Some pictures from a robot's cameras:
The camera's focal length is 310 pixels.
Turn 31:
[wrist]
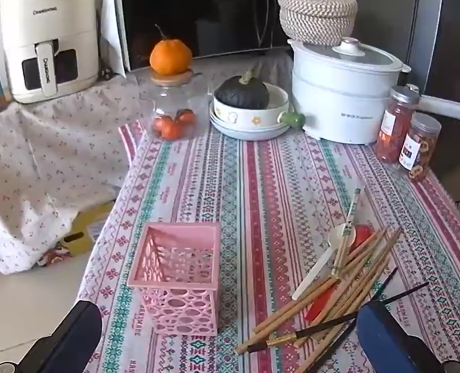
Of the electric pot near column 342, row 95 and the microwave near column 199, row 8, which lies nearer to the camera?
Pretty sure it's the electric pot.
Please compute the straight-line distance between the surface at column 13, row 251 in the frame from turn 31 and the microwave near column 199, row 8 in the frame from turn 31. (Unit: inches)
I'd say 29.2 inches.
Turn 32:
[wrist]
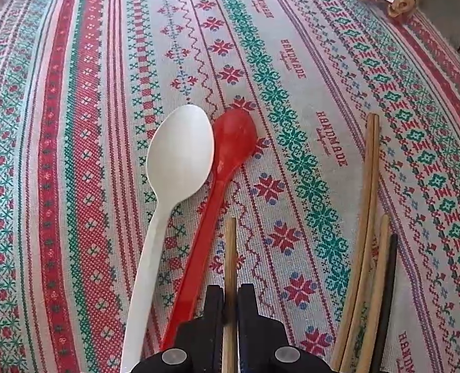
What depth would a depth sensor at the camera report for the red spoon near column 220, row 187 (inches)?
It's roughly 6.6 inches from the lens.
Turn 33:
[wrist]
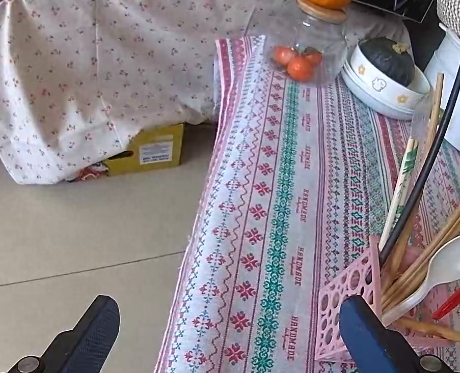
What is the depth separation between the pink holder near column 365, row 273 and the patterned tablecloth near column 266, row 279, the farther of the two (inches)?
Around 2.9 inches deeper.
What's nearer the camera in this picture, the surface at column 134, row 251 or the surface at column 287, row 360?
The nearer one is the surface at column 287, row 360.
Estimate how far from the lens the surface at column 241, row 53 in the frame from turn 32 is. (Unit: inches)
Roughly 8.4 inches from the viewpoint.
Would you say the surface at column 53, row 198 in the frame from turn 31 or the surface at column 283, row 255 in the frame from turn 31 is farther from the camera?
The surface at column 53, row 198 in the frame from turn 31 is further away.
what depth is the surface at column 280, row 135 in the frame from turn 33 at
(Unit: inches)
15.6 inches from the camera.
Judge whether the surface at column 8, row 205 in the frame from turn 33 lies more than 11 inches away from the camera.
yes
